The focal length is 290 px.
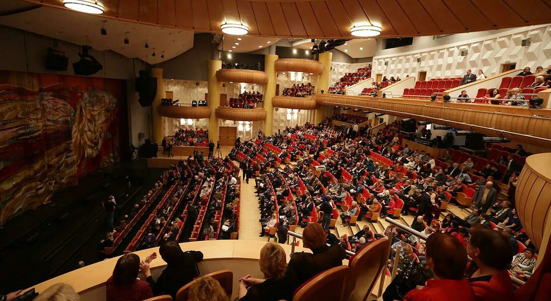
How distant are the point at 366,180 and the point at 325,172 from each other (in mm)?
1574

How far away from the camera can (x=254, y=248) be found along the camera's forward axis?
93.2 inches

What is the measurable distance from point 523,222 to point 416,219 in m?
2.30

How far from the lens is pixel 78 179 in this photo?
30.3 feet

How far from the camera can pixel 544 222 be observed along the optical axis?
7.86 feet

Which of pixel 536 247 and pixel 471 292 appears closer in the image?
pixel 471 292

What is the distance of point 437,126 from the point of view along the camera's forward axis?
31.8 feet

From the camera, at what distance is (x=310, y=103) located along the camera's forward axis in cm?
1736

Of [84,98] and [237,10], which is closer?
[237,10]

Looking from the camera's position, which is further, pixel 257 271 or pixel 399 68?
pixel 399 68

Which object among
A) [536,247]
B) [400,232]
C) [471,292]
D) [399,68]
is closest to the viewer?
[471,292]

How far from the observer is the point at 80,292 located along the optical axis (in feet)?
5.77

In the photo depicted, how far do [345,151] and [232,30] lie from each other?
9.44 meters

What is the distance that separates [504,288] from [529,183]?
2310mm

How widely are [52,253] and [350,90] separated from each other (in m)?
14.1

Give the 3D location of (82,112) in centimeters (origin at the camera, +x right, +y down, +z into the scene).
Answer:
(-618, -124, 929)

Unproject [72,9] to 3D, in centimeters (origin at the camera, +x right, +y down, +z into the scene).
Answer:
(-114, -79, 163)

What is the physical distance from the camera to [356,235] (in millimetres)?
5324

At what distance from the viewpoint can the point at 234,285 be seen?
2.26 m

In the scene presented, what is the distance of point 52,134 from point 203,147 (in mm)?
8122

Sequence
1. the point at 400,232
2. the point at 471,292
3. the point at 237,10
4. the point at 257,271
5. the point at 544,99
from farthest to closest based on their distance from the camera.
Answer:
1. the point at 544,99
2. the point at 400,232
3. the point at 257,271
4. the point at 237,10
5. the point at 471,292

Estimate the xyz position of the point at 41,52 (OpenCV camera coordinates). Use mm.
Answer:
(-5635, -2355, 6988)

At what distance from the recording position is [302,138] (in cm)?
1417
